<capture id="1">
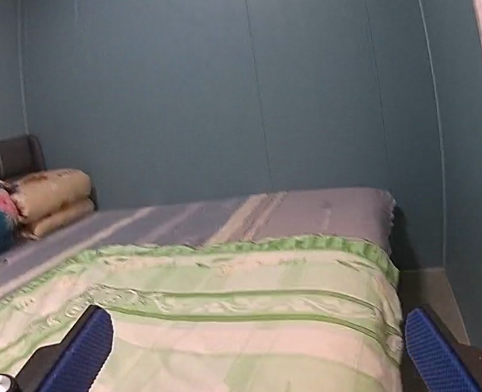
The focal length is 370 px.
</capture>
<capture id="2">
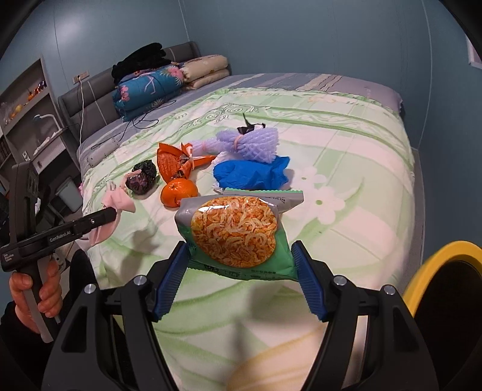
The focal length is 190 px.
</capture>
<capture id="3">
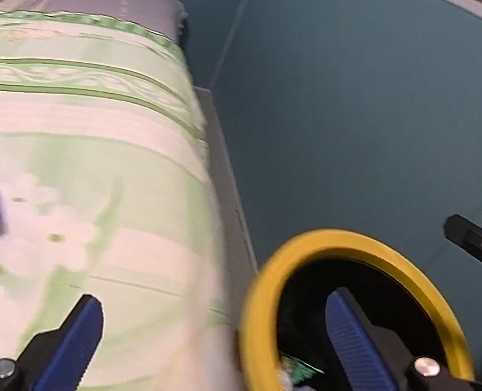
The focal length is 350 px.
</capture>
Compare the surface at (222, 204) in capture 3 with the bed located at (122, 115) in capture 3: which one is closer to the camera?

the bed located at (122, 115) in capture 3

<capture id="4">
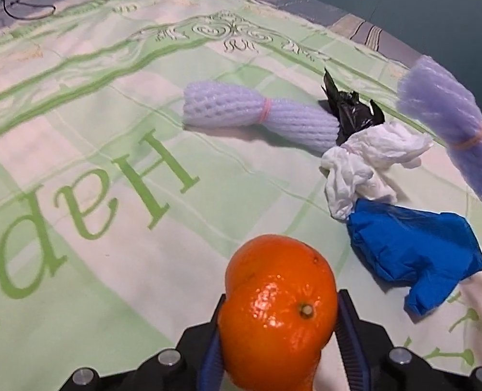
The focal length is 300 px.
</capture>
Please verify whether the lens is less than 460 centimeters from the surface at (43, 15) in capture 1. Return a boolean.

true

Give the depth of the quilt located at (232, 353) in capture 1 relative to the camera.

about 51 centimeters

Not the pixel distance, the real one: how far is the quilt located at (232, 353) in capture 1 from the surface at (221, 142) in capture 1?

about 150 centimeters

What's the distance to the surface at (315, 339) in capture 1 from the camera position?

about 49 centimeters

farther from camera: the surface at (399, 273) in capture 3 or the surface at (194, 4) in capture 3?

the surface at (194, 4) in capture 3

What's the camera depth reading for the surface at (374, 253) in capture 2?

about 17 centimeters

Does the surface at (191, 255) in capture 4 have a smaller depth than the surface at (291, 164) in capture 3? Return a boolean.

true

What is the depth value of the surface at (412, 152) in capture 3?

about 54 centimeters

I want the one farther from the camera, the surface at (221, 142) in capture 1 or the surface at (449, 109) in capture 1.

the surface at (221, 142) in capture 1

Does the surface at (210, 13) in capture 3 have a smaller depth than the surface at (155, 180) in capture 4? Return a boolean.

false

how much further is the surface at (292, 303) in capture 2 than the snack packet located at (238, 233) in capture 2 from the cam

about 6 centimeters

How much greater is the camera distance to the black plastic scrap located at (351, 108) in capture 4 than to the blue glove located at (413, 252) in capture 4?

about 10 centimeters

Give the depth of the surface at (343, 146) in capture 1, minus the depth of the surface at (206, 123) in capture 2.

110 centimeters

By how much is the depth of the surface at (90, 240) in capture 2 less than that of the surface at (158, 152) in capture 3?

20 centimeters

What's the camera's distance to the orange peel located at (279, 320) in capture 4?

about 9 centimeters

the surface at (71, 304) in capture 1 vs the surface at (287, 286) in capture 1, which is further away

the surface at (71, 304) in capture 1

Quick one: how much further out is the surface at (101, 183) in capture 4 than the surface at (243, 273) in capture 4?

about 9 centimeters

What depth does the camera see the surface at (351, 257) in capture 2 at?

about 17 centimeters

